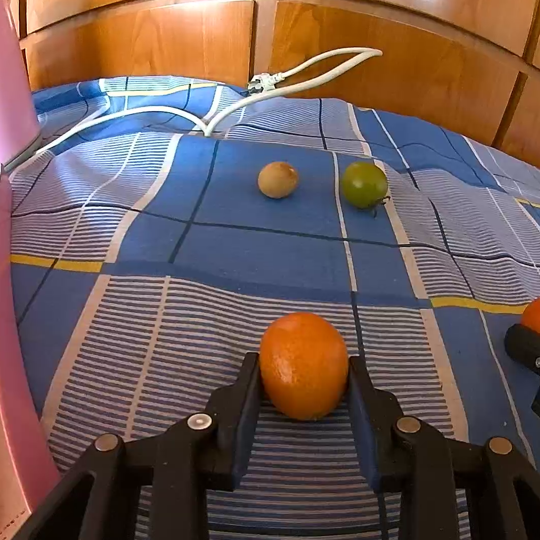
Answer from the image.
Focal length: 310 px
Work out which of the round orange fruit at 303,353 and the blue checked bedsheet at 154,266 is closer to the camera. round orange fruit
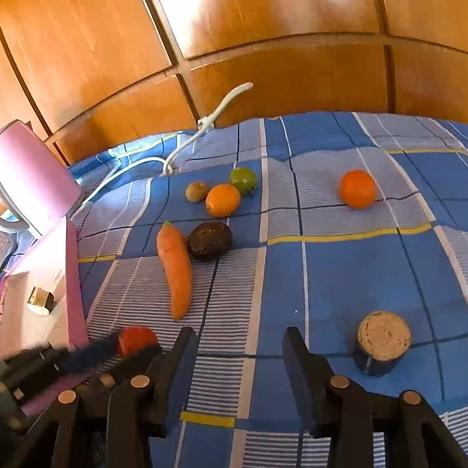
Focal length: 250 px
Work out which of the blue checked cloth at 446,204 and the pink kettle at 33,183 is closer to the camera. blue checked cloth
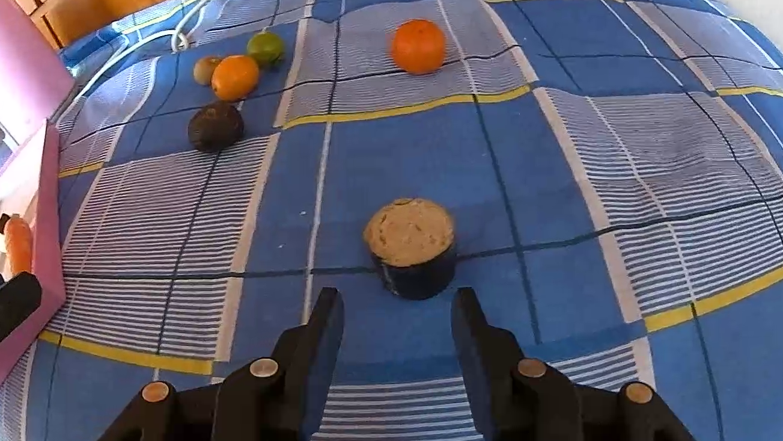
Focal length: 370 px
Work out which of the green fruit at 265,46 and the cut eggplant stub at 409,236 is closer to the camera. cut eggplant stub
